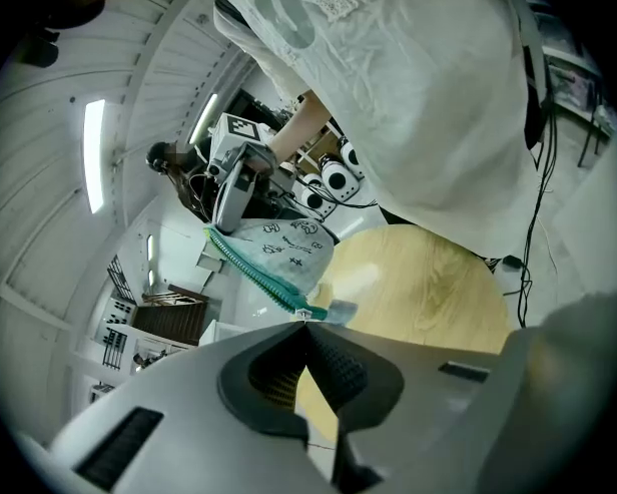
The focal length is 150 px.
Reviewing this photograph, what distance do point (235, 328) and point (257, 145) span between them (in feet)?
5.173

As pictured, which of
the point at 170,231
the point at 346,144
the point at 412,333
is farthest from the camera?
the point at 170,231

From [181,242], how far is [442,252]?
5542 millimetres

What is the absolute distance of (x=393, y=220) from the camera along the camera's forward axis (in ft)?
1.348

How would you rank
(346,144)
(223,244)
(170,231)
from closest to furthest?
(223,244) < (346,144) < (170,231)

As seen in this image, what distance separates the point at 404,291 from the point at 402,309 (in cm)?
4.1

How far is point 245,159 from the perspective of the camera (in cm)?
19.4

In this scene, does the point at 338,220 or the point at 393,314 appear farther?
the point at 338,220

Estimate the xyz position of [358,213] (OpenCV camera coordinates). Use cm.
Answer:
(52.8, -35.2, 155.2)

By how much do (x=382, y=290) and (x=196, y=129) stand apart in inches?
174.94

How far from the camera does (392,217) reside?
406 millimetres

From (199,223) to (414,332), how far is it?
4.661 meters

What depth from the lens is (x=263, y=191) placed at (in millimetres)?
246

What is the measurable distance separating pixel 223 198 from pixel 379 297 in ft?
1.248

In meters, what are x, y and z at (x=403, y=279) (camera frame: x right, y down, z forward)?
(0.223, 0.075, 0.320)

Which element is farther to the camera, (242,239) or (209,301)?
(209,301)

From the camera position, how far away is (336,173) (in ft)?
4.985

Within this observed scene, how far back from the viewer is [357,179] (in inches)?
63.32

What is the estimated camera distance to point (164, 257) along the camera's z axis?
13.242ft

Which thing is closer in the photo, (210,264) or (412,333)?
(412,333)

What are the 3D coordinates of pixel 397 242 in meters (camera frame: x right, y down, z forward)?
(0.234, -0.011, 0.368)

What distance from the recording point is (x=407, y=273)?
318 mm

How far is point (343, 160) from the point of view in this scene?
1.582 metres
